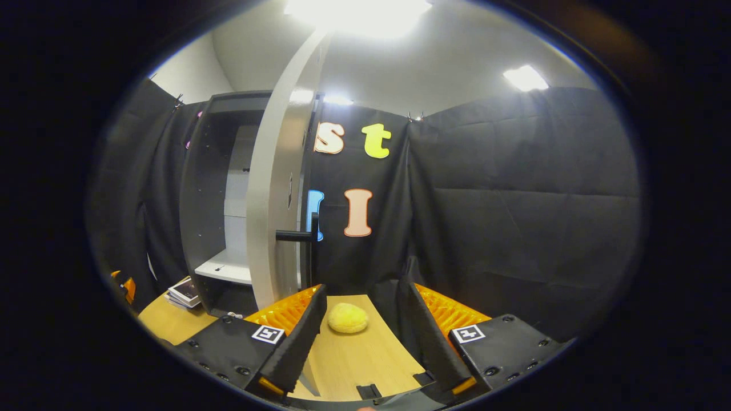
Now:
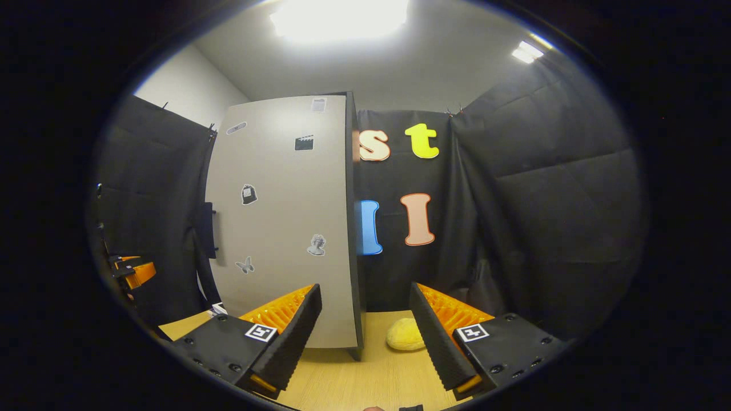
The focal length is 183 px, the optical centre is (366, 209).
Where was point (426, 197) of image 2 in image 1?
[368, 194]
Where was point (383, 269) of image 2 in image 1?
[321, 255]
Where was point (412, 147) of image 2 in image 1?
[364, 145]
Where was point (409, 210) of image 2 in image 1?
[351, 204]
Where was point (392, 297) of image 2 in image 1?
[329, 282]
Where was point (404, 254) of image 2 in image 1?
[341, 243]
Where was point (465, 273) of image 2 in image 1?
[396, 266]
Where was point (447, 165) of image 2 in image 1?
[394, 167]
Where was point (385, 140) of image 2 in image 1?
[341, 135]
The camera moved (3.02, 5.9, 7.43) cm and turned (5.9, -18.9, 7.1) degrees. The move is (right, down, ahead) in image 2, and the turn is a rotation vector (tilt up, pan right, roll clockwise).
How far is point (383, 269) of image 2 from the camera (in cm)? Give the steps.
In image 1: (321, 255)
Lens distortion: too large to triangulate
Depth ≈ 92.1 cm
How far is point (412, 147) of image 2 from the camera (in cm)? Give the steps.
In image 1: (364, 145)
Lens distortion: too large to triangulate
Depth ≈ 100.4 cm
